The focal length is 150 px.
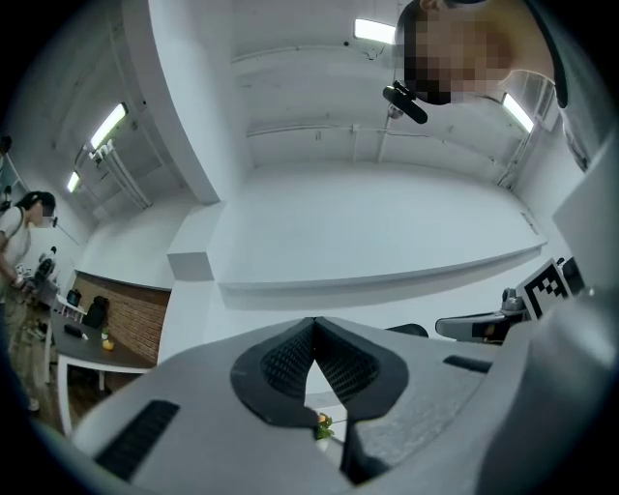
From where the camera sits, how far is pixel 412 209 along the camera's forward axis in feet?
3.94

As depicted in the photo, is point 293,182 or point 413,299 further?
point 293,182

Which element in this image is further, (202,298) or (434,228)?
(434,228)

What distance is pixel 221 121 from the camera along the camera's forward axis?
3.160 feet

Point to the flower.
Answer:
(322, 425)

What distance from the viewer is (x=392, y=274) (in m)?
0.87

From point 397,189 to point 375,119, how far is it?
105.4 cm

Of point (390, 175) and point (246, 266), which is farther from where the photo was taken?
point (390, 175)

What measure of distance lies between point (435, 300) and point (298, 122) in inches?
92.58

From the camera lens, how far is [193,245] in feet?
2.81

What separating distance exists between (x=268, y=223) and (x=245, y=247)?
276 mm

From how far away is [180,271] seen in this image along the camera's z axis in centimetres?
86.4

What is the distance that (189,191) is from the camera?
1.75 meters

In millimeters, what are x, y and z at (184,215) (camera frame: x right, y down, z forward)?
(-1545, -382, 1440)

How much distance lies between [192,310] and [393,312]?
1.33m

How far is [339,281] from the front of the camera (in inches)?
36.30

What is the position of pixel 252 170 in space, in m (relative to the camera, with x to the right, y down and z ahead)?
(-0.773, -1.013, 1.752)

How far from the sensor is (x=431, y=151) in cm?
153.3
